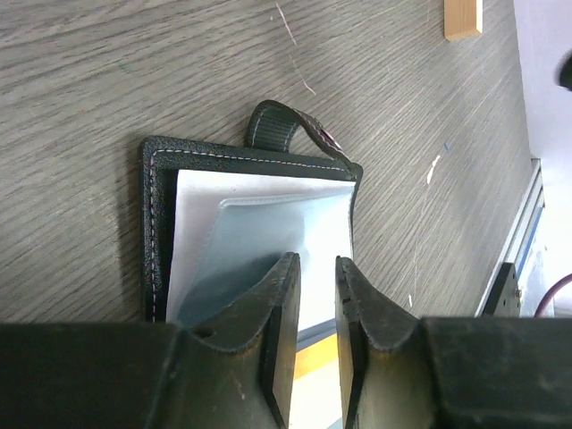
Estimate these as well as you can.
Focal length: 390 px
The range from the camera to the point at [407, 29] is 22.6 centimeters.
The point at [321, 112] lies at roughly 17.0 centimeters from the camera.
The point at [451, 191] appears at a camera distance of 28.0 centimeters.
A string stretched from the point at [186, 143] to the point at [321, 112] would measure 7.4 centimeters.
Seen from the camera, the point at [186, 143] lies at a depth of 11.6 centimeters.
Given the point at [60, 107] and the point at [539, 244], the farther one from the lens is the point at [539, 244].
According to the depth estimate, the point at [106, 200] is 10.8 centimeters from the camera.
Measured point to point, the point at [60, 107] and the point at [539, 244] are 56.8 centimeters apart.
